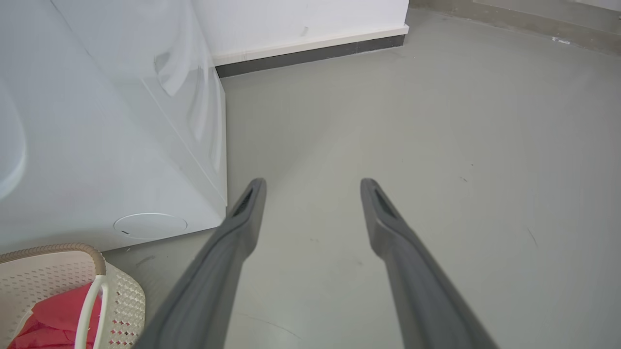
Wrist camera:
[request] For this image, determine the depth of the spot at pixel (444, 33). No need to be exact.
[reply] About 943 millimeters.
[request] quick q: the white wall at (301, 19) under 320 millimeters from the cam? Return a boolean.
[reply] false
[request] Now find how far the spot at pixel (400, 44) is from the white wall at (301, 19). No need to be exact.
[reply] approx 393 millimeters
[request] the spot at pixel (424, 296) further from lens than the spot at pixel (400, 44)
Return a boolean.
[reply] false
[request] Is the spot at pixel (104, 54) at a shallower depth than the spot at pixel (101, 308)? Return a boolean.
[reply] true
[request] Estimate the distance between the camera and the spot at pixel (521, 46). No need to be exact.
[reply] That's 866 millimeters.
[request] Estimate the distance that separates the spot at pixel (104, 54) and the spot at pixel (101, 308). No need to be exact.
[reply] Roughly 325 millimeters.
